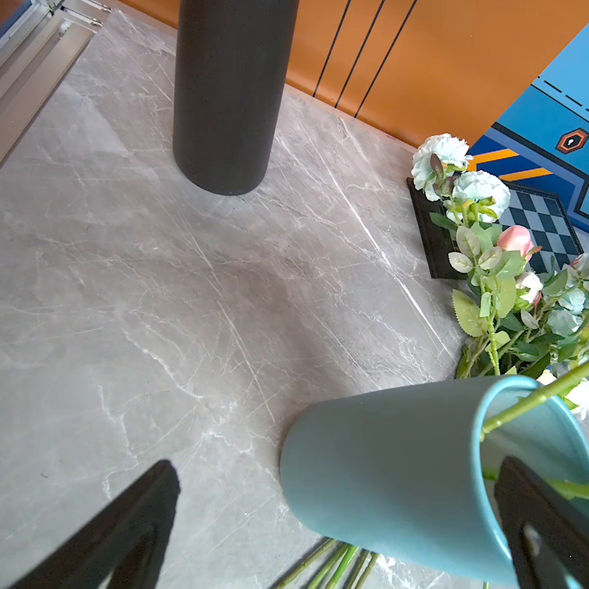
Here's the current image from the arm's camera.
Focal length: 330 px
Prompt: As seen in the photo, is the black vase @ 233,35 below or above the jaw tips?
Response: Above.

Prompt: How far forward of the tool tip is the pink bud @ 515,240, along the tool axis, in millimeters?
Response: Approx. 336 mm.

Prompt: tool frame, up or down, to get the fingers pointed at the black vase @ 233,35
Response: Up.

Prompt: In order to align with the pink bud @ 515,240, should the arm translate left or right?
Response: Right.

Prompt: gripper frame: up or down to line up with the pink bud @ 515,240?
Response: Down.

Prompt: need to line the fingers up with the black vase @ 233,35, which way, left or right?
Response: Left.

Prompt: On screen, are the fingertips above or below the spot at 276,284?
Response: Below.

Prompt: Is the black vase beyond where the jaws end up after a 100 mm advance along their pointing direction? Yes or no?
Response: Yes.

